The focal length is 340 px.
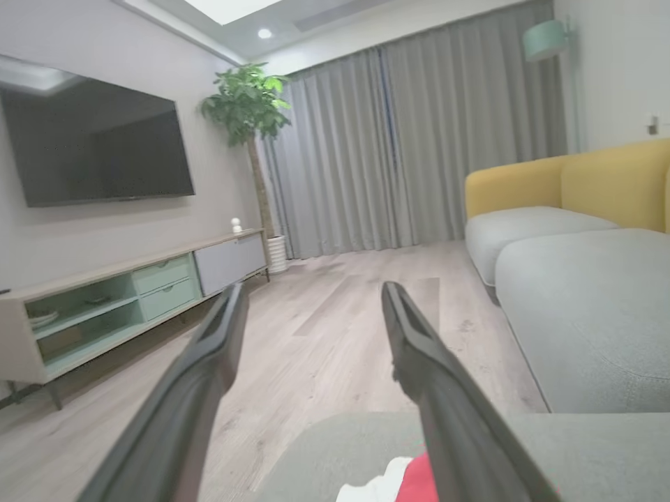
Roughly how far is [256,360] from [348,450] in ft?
3.964

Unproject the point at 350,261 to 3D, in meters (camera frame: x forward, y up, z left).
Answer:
(3.362, -0.107, -0.146)

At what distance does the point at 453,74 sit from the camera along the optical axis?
3367 millimetres

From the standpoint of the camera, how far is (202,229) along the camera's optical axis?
9.338 feet

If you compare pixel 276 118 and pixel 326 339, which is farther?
pixel 276 118

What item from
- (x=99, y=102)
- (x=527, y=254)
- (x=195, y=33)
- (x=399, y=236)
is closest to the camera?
(x=527, y=254)

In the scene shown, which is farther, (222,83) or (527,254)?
(222,83)

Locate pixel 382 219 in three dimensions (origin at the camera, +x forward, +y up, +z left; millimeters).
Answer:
(3795, 338, -512)

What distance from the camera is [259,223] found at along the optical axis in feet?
12.100

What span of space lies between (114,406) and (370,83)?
3525 mm

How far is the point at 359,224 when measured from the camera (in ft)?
12.725

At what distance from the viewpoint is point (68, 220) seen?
1.791 meters

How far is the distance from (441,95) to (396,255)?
162.1 cm

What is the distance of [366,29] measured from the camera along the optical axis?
135.17 inches

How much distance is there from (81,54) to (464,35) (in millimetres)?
3149

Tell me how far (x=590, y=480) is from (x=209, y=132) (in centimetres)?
334.1

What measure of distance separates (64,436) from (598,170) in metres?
2.719

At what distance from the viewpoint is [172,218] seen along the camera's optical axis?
8.334ft

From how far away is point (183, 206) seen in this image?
267.0 cm

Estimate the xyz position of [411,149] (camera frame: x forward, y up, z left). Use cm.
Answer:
(359.1, 103.8, -77.9)

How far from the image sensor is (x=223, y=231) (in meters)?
3.097

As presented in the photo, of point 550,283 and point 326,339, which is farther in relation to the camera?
point 326,339

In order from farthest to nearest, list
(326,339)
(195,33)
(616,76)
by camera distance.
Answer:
(195,33)
(616,76)
(326,339)
